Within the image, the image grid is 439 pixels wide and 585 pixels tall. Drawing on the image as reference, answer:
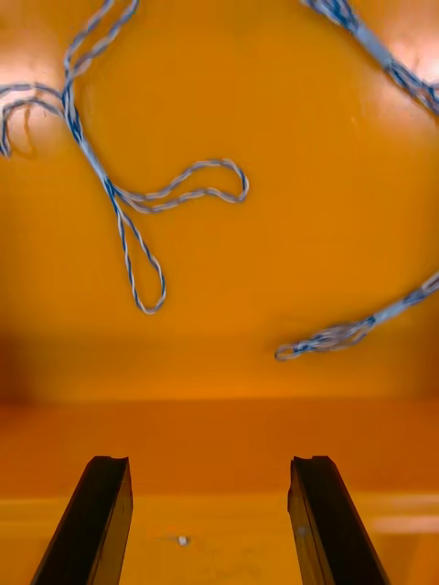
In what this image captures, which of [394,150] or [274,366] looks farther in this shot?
[274,366]

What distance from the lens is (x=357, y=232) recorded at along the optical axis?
0.185 m

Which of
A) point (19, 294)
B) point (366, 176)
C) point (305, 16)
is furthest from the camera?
point (19, 294)

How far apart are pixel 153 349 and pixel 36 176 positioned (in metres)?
0.111

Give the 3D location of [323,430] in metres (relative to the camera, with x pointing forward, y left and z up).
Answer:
(0.207, -0.064, -0.080)

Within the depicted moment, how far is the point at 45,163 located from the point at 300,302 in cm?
14.9

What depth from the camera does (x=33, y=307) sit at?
204mm

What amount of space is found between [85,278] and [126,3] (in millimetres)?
127

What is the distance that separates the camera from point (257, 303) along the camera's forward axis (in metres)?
0.201

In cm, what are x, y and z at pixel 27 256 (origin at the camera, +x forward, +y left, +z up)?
(19.2, 9.8, 1.9)

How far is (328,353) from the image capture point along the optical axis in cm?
21.3

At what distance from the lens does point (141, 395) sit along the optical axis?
22.7cm

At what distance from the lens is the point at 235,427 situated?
211 mm

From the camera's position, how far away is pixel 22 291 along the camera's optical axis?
200 mm

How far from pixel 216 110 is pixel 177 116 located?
0.018 m

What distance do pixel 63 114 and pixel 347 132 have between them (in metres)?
0.132

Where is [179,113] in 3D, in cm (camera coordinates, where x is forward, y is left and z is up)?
(16.5, 1.5, 8.2)

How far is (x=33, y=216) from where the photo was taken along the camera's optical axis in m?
0.184

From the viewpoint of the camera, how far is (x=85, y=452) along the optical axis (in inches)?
7.82

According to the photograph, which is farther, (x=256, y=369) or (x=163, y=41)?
(x=256, y=369)

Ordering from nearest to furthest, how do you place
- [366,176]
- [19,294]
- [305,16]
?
[305,16], [366,176], [19,294]

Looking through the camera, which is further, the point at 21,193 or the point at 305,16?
the point at 21,193

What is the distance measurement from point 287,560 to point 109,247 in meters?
0.287
